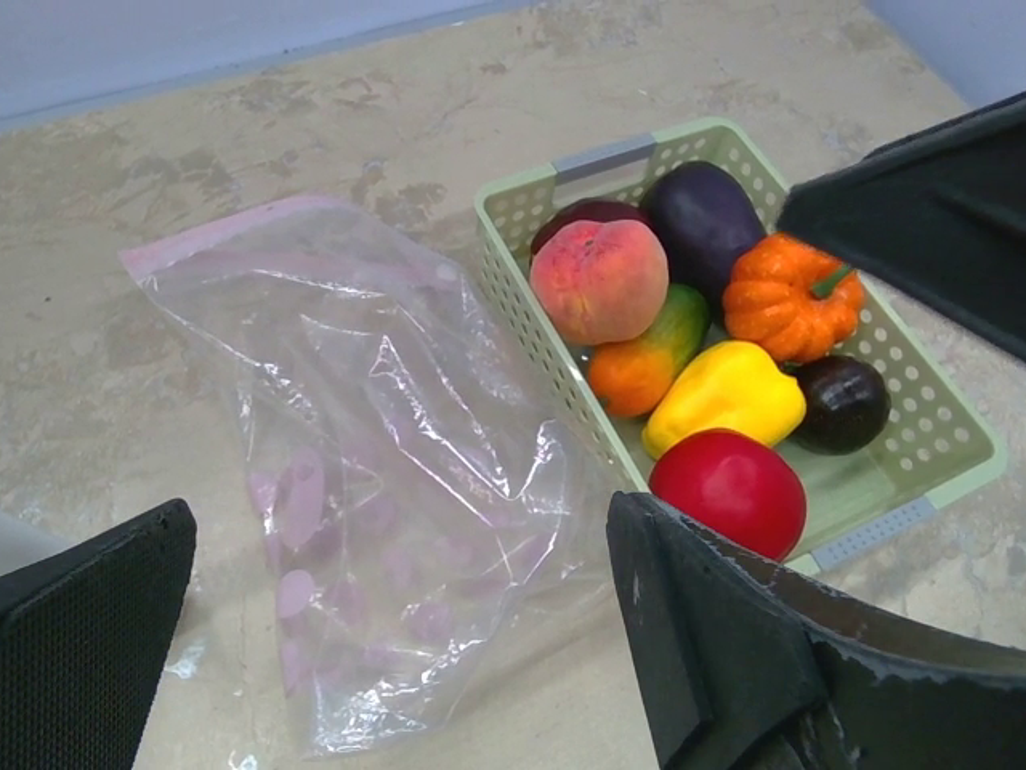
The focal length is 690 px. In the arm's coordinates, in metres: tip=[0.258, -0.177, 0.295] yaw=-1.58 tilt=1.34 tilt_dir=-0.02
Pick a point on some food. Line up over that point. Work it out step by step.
Food: pixel (723, 477)
Going straight down, the gripper lands at: (407, 666)
Gap right in the picture ~ 0.158 m
Gap up in the picture ~ 0.079 m
Picture right, in the arm's axes = (cos(yaw), sin(yaw)) = (cos(-1.58), sin(-1.58)) = (-0.009, -1.000)
Picture up, in the arm's axes = (-sin(yaw), cos(yaw)) = (1.000, -0.009)
Move = gap right * picture right + gap up * picture up = 0.158 * (-0.009, -1.000) + 0.079 * (1.000, -0.009) = (0.078, -0.159) m
Target = tip + move = (0.258, -0.177) + (0.078, -0.159) = (0.336, -0.336) m
Distance to move = sqrt(0.078**2 + (-0.159)**2) = 0.177 m
Lined up already (within 0.02 m)? 0.177 >= 0.02, so no
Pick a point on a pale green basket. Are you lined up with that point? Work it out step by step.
Pale green basket: pixel (879, 488)
Going straight down, the gripper lands at: (407, 666)
Gap right in the picture ~ 0.313 m
Gap up in the picture ~ 0.114 m
Picture right, in the arm's axes = (cos(yaw), sin(yaw)) = (cos(-1.58), sin(-1.58)) = (-0.009, -1.000)
Picture up, in the arm's axes = (-sin(yaw), cos(yaw)) = (1.000, -0.009)
Move = gap right * picture right + gap up * picture up = 0.313 * (-0.009, -1.000) + 0.114 * (1.000, -0.009) = (0.111, -0.314) m
Target = tip + move = (0.258, -0.177) + (0.111, -0.314) = (0.369, -0.491) m
Distance to move = sqrt(0.111**2 + (-0.314)**2) = 0.333 m
Lined up (within 0.02 m)? 0.333 >= 0.02, so no
